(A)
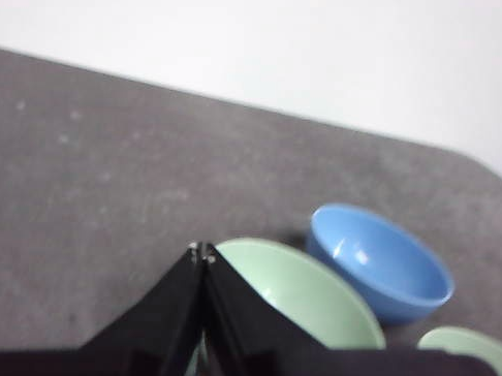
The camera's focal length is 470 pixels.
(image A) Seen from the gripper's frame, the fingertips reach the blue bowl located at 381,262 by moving 190 mm right, 199 mm down and 315 mm forward.
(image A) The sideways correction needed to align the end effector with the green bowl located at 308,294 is 86 mm right.
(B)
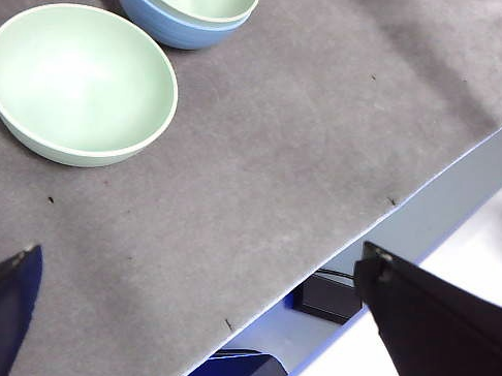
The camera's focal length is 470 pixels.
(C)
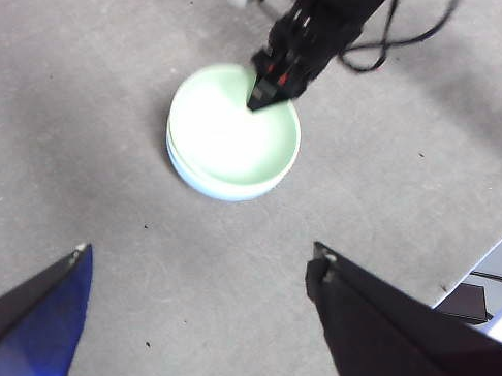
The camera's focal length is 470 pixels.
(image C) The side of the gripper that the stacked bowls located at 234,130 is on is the right.
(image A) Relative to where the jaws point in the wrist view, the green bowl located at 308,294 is 159 mm down.
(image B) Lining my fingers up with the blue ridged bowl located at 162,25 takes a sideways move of 34 mm left.
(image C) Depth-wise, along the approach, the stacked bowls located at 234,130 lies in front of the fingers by 374 mm.
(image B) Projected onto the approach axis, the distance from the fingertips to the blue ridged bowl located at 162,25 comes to 304 mm.
